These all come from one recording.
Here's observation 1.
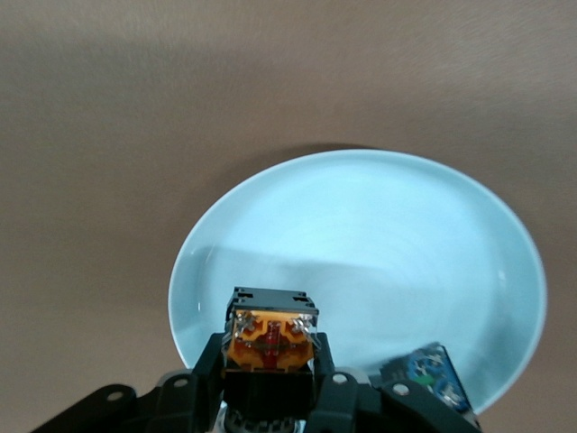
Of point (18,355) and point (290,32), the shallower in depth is point (290,32).
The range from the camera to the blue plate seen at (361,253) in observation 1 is 0.176 meters.
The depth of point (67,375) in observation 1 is 0.229 meters.
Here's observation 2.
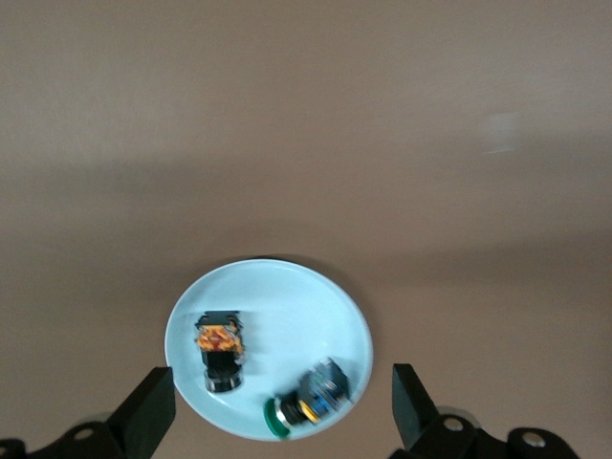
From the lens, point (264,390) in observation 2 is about 0.357 meters away.
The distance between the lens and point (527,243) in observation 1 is 0.151 meters.
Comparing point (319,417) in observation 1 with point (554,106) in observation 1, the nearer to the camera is point (319,417) in observation 1.
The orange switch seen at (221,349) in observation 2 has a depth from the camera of 0.316 meters.
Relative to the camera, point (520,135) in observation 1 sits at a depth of 0.151 meters.
